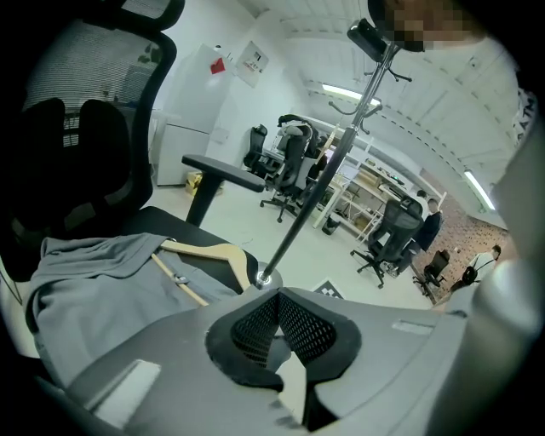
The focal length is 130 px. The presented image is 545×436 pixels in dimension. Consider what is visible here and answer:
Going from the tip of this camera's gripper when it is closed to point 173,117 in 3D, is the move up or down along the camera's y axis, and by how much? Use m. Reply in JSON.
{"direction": "up", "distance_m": 0.968}

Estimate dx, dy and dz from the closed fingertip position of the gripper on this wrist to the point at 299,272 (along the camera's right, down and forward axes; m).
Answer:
(0.199, 0.399, 0.925)

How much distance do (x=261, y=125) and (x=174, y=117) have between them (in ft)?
5.08

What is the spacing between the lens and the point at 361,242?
209.5 centimetres

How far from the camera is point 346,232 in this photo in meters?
2.37

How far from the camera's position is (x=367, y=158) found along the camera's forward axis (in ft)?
6.90

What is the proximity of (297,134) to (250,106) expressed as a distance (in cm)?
111.6

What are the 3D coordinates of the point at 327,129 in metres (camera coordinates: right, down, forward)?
(1.210, -2.090, 2.487)

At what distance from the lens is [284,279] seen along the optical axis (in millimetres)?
921

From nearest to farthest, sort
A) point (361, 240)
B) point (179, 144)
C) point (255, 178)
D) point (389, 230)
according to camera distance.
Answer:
point (255, 178) < point (179, 144) < point (389, 230) < point (361, 240)

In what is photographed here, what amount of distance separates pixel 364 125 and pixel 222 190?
353.6 centimetres

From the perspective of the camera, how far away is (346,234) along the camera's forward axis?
2.29 metres

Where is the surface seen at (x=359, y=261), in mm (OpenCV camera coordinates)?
(1225, 611, 1615)

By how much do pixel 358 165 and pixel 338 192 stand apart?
3.687 ft

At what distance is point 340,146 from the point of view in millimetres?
447

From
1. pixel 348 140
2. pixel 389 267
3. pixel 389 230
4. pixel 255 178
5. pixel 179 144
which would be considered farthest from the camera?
pixel 389 267

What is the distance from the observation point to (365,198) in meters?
2.44

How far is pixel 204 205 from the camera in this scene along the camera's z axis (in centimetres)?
37.5

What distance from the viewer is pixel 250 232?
1.20 m

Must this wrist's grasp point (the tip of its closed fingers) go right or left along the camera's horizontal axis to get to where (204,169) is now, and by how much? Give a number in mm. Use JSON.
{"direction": "left", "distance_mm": 183}

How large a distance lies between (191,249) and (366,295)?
158.6 cm

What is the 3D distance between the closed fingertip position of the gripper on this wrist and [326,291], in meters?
0.18

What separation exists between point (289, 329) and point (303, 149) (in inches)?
60.19

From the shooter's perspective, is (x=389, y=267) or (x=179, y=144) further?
(x=389, y=267)

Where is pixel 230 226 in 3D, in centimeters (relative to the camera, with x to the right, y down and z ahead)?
(-41.2, 6.1, 115.5)

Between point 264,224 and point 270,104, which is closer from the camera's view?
point 264,224

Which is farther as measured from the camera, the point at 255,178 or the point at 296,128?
the point at 296,128
